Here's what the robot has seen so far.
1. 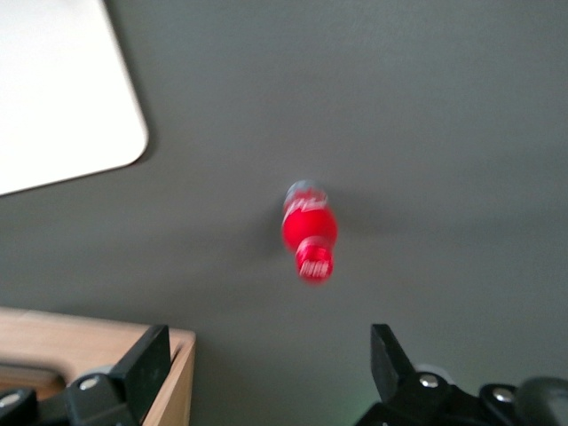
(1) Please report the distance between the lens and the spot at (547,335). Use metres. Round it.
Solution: 0.46
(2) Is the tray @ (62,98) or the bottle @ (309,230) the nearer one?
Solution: bottle
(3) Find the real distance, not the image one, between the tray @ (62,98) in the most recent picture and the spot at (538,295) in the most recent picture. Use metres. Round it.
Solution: 0.62
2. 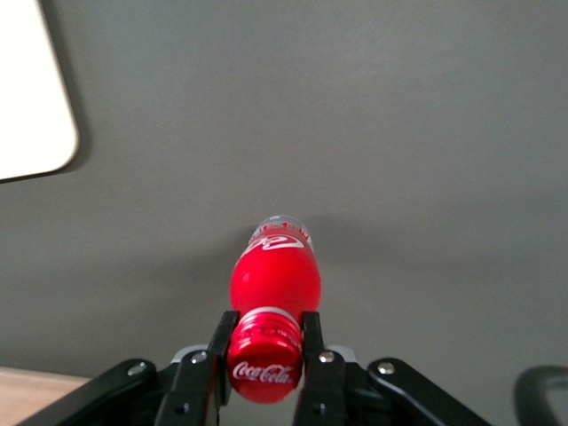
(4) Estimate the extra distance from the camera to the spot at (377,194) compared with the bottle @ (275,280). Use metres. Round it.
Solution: 0.20
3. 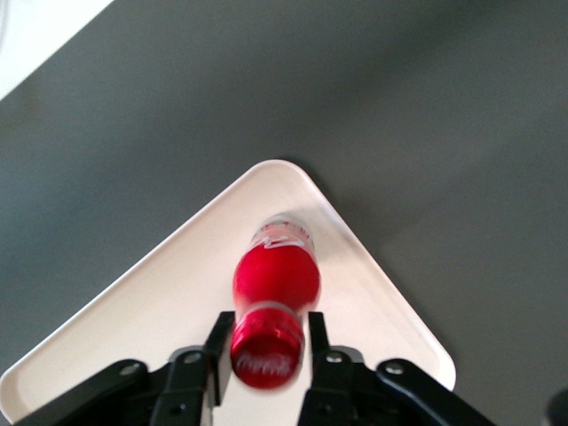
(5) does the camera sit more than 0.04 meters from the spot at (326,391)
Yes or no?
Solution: yes
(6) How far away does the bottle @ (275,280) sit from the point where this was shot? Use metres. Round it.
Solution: 0.16
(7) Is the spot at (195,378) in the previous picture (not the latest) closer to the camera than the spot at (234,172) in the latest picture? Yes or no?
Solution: yes
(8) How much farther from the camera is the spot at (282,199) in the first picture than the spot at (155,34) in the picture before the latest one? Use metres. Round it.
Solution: 0.08
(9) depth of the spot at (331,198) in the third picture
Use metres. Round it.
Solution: 0.31
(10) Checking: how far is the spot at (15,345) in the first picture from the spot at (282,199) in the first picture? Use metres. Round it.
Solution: 0.36
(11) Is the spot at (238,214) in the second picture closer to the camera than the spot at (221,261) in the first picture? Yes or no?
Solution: yes
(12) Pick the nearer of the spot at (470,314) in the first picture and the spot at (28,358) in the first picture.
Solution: spot at (28,358) in the first picture
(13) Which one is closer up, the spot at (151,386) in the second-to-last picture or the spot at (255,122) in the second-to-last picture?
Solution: spot at (151,386) in the second-to-last picture
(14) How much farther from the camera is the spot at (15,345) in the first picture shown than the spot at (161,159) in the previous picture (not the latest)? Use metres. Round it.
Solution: 0.06
